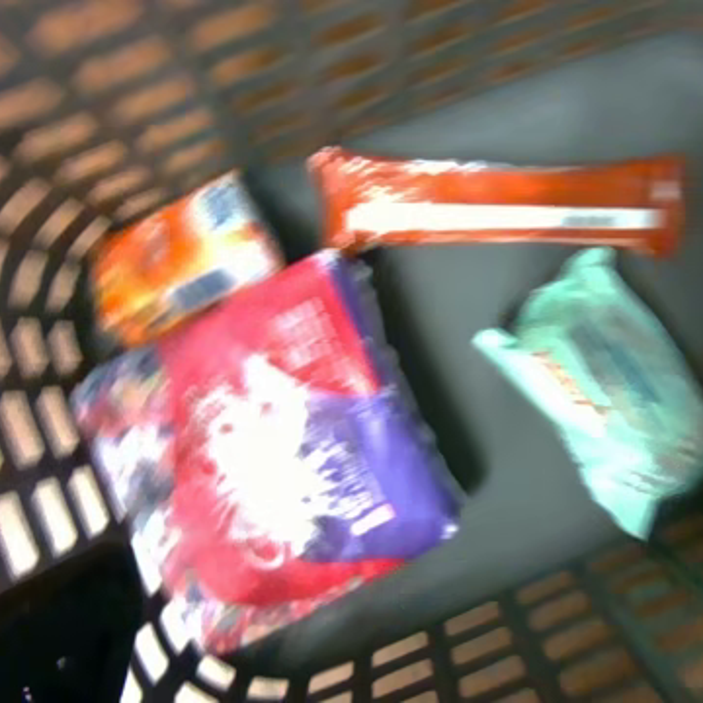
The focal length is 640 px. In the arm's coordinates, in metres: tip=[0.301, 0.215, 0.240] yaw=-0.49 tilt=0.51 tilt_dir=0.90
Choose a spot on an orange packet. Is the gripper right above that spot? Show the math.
Orange packet: pixel (194, 252)
Going straight down, the gripper lands at: (397, 457)
Offset right in the picture ≈ -0.086 m
Offset up in the picture ≈ 0.082 m
Picture right, in the arm's axes = (cos(yaw), sin(yaw)) = (cos(-0.49), sin(-0.49)) = (0.882, -0.471)
Picture up, in the arm's axes = (-sin(yaw), cos(yaw)) = (0.471, 0.882)
Move = offset right × picture right + offset up × picture up = -0.086 × (0.882, -0.471) + 0.082 × (0.471, 0.882) = (-0.037, 0.113) m
Goal = tip + move = (0.301, 0.215) + (-0.037, 0.113) = (0.264, 0.328) m
Distance to move = √((-0.037)² + 0.113²) = 0.119 m
Lined up (within 0.02 m)? 0.119 ≥ 0.02, so no
